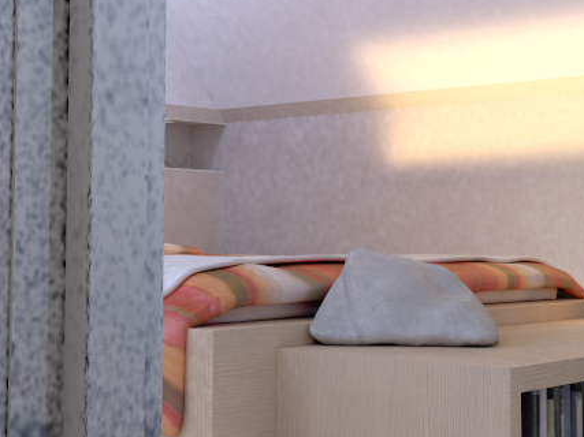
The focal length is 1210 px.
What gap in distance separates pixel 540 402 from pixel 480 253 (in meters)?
3.24

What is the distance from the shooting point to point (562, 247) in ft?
18.5

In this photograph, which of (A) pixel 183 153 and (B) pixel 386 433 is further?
(A) pixel 183 153

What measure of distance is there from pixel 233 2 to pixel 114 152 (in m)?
5.30

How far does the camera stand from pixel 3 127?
1.09 meters

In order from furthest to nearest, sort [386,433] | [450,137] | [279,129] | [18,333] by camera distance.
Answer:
[279,129] → [450,137] → [386,433] → [18,333]

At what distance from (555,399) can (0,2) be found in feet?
6.56

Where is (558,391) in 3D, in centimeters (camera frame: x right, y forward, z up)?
(61, 279, -39)

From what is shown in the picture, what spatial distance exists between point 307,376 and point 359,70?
11.7 ft

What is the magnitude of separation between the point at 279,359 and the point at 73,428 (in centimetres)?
179

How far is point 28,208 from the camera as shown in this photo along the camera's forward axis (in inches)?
43.7

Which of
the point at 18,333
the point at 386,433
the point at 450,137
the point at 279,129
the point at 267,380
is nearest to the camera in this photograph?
the point at 18,333

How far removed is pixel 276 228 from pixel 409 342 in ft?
12.8

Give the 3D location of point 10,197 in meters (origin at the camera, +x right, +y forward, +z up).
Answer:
(-0.26, 1.10, 0.02)

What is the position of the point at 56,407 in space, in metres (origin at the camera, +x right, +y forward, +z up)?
(-0.22, 1.13, -0.17)

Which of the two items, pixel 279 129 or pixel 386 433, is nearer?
pixel 386 433

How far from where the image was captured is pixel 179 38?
6763mm

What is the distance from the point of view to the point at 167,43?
22.2 ft

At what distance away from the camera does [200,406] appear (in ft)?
9.11

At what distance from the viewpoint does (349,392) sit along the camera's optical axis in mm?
2766

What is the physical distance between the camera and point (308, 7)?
6074 mm

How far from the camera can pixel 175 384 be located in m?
2.80

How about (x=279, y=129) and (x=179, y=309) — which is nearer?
(x=179, y=309)
